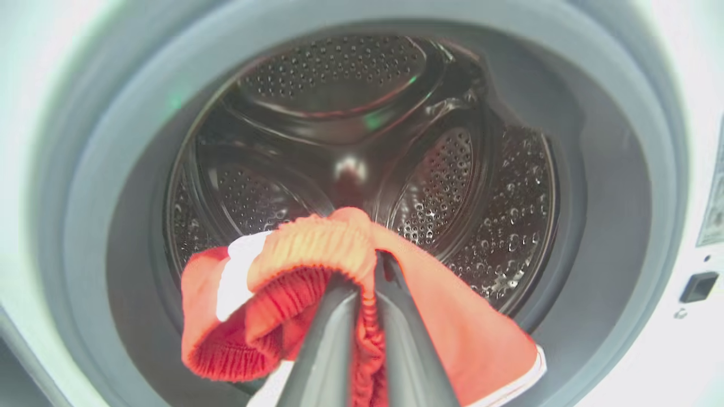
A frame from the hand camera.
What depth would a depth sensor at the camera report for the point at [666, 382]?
Around 167 mm.

